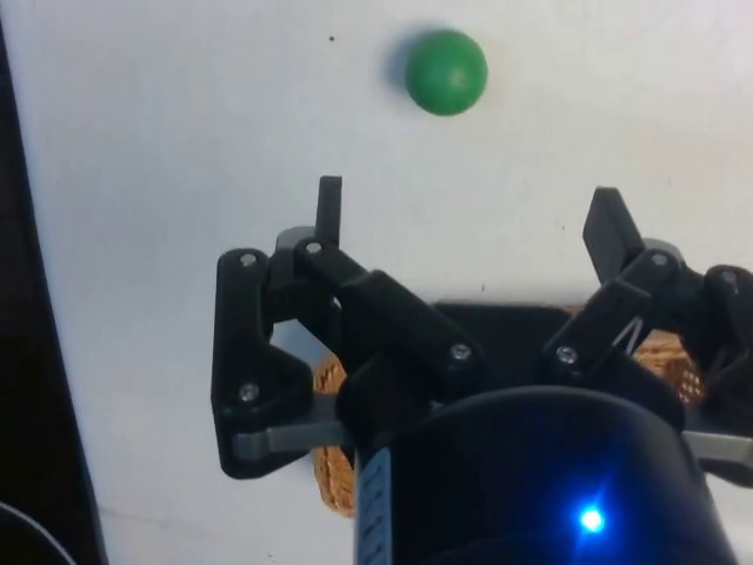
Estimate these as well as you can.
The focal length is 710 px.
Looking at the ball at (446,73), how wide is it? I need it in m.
0.043 m

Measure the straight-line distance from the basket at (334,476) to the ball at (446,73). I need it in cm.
31.4 cm

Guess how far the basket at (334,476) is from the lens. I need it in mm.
542 mm

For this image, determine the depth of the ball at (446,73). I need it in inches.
14.3 in

